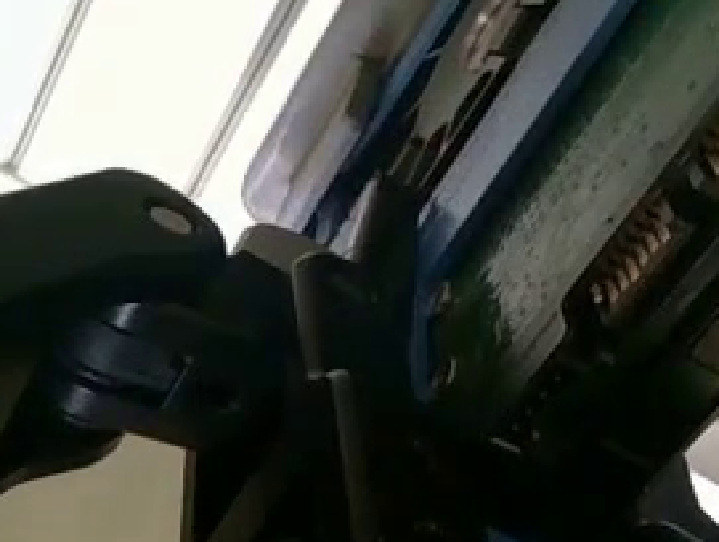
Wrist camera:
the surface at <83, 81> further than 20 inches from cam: No
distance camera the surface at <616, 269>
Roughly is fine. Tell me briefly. About 4 inches from the camera.
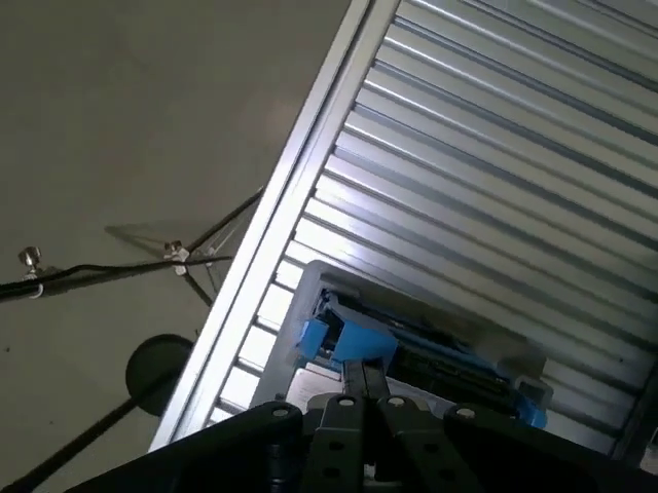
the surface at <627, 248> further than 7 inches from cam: Yes
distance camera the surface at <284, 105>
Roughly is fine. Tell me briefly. About 45 inches from the camera.
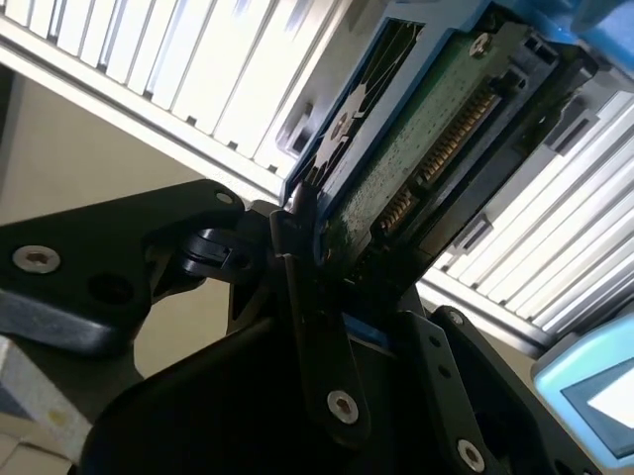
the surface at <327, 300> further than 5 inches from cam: No
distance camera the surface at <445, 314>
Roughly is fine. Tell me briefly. About 5 inches from the camera.
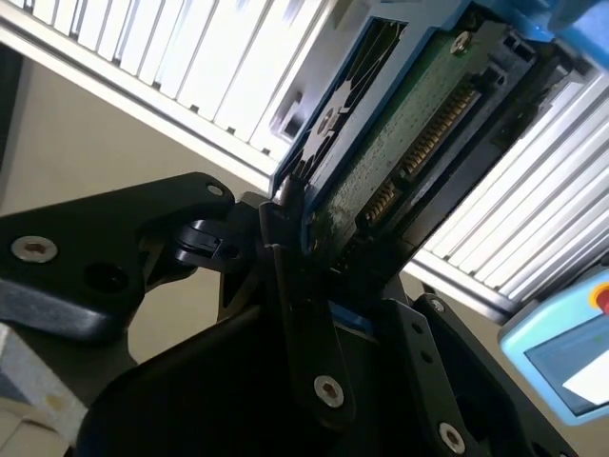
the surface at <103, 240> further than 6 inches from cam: No
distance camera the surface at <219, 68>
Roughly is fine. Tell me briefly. About 14 inches from the camera.
